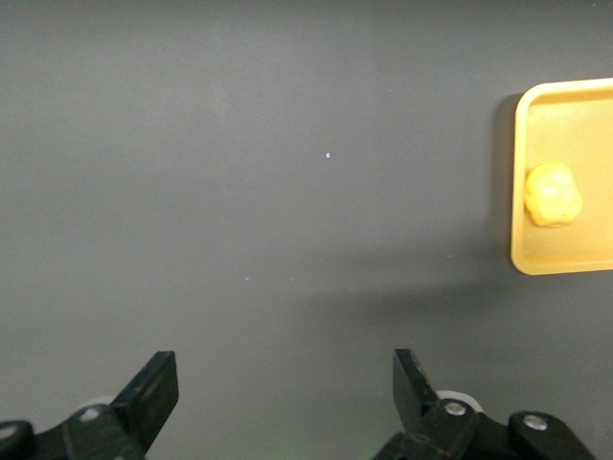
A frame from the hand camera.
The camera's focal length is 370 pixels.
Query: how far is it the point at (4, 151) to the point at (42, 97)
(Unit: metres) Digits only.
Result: 0.099
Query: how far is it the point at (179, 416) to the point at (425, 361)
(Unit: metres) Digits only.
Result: 0.415
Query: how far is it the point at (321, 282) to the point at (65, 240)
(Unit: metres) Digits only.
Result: 0.391
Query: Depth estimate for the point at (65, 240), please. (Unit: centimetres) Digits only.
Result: 55.4
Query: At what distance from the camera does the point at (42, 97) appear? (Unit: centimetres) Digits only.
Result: 51.4
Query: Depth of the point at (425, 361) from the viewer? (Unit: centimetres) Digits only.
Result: 59.4
